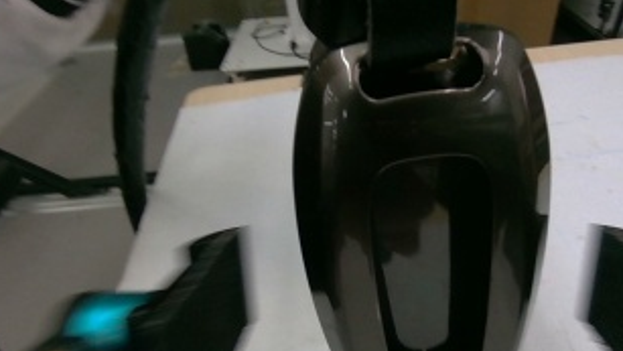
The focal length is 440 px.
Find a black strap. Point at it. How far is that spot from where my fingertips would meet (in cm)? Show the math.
Where the fingertips would meet: pixel (405, 260), depth ≈ 11.2 cm
Black strap: pixel (410, 17), depth ≈ 4.9 cm
Forward = object depth - fingertip depth = 4.9 - 11.2 = -6.3 cm
Right of the fingertips ≈ -0.4 cm
Down from the fingertips ≈ -3.1 cm
Total distance = sqrt(forward^2 + right^2 + down^2) = sqrt((-6.3)^2 + (-0.4)^2 + (-3.1)^2) = 7.0 cm
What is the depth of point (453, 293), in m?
0.07
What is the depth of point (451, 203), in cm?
6.3
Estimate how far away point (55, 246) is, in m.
1.36
